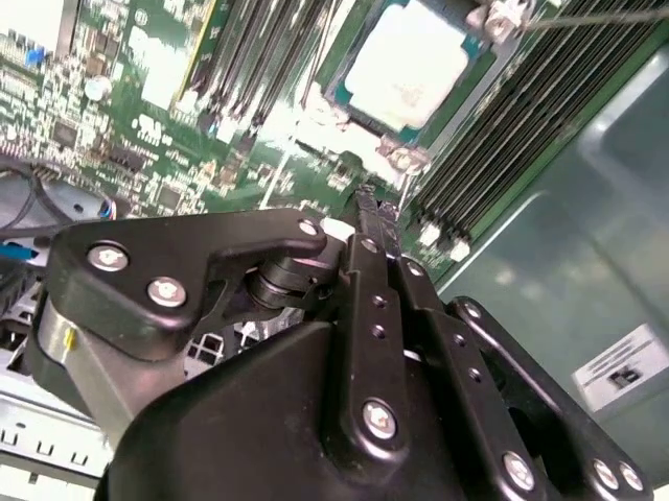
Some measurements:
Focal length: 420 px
Q1. Tell me the distance between the camera and the spot at pixel (x=499, y=95). (in centimetres)
A1. Approx. 19.2 centimetres.

Q2. how far is it the spot at pixel (x=362, y=68) to the spot at pixel (x=594, y=254)
(in centimetres)
A2. Approx. 12.4 centimetres.

Q3. How much extra depth does the spot at pixel (x=594, y=254) have over the spot at pixel (x=121, y=398)? (in centimetres)
A3. Approx. 10.4 centimetres.

Q4. Determine whether the spot at pixel (x=362, y=68) or the spot at pixel (x=617, y=304) is closer to the camera.
A4. The spot at pixel (x=617, y=304).

Q5. What distance separates the spot at pixel (x=592, y=111) from the camera? (in centimetres)
A5. Approx. 19.5 centimetres.

Q6. what depth is the spot at pixel (x=603, y=262) at
(in centimetres)
A6. Approx. 16.0 centimetres.

